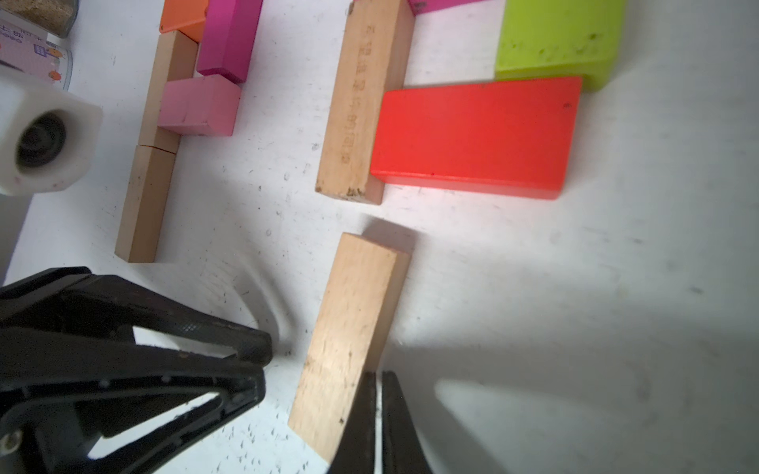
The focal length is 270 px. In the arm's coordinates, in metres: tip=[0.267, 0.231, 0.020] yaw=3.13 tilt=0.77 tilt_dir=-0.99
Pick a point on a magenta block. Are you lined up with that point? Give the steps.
Magenta block: pixel (228, 36)
Spot straight below the gripper: (389, 378)
Gap right in the picture ≈ -0.087 m
Gap up in the picture ≈ 0.158 m
Picture right, in the arm's axes = (cos(yaw), sin(yaw)) = (cos(3.13), sin(3.13)) = (-1.000, 0.012)
Picture up, in the arm's axes = (-sin(yaw), cos(yaw)) = (-0.012, -1.000)
Move = gap right × picture right + gap up × picture up = -0.087 × (-1.000, 0.012) + 0.158 × (-0.012, -1.000) = (0.085, -0.159) m
Goal = tip + move = (0.267, 0.231) + (0.085, -0.159) = (0.352, 0.072) m
Distance to move = √(0.085² + (-0.159)²) = 0.180 m
Lined up (within 0.02 m)? 0.180 ≥ 0.02, so no
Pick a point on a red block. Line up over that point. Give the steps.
Red block: pixel (477, 135)
Spot straight below the gripper: (389, 378)
Gap right in the picture ≈ 0.038 m
Gap up in the picture ≈ 0.076 m
Picture right, in the arm's axes = (cos(yaw), sin(yaw)) = (cos(3.13), sin(3.13)) = (-1.000, 0.012)
Picture up, in the arm's axes = (-sin(yaw), cos(yaw)) = (-0.012, -1.000)
Move = gap right × picture right + gap up × picture up = 0.038 × (-1.000, 0.012) + 0.076 × (-0.012, -1.000) = (-0.039, -0.076) m
Goal = tip + move = (0.267, 0.231) + (-0.039, -0.076) = (0.228, 0.155) m
Distance to move = √((-0.039)² + (-0.076)²) = 0.085 m
Already lined up (within 0.02 m)? 0.085 ≥ 0.02, so no
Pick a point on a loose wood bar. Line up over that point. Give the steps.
Loose wood bar: pixel (353, 327)
Spot straight below the gripper: (389, 378)
Gap right in the picture ≈ -0.006 m
Gap up in the picture ≈ 0.019 m
Picture right, in the arm's axes = (cos(yaw), sin(yaw)) = (cos(3.13), sin(3.13)) = (-1.000, 0.012)
Picture up, in the arm's axes = (-sin(yaw), cos(yaw)) = (-0.012, -1.000)
Move = gap right × picture right + gap up × picture up = -0.006 × (-1.000, 0.012) + 0.019 × (-0.012, -1.000) = (0.006, -0.019) m
Goal = tip + move = (0.267, 0.231) + (0.006, -0.019) = (0.273, 0.212) m
Distance to move = √(0.006² + (-0.019)²) = 0.01992 m
Already lined up (within 0.02 m)? 0.01992 < 0.02, so yes
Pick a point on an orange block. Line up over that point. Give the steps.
Orange block: pixel (182, 15)
Spot straight below the gripper: (389, 378)
Gap right in the picture ≈ -0.138 m
Gap up in the picture ≈ 0.193 m
Picture right, in the arm's axes = (cos(yaw), sin(yaw)) = (cos(3.13), sin(3.13)) = (-1.000, 0.012)
Picture up, in the arm's axes = (-sin(yaw), cos(yaw)) = (-0.012, -1.000)
Move = gap right × picture right + gap up × picture up = -0.138 × (-1.000, 0.012) + 0.193 × (-0.012, -1.000) = (0.136, -0.195) m
Goal = tip + move = (0.267, 0.231) + (0.136, -0.195) = (0.403, 0.036) m
Distance to move = √(0.136² + (-0.195)²) = 0.238 m
Already lined up (within 0.02 m)? 0.238 ≥ 0.02, so no
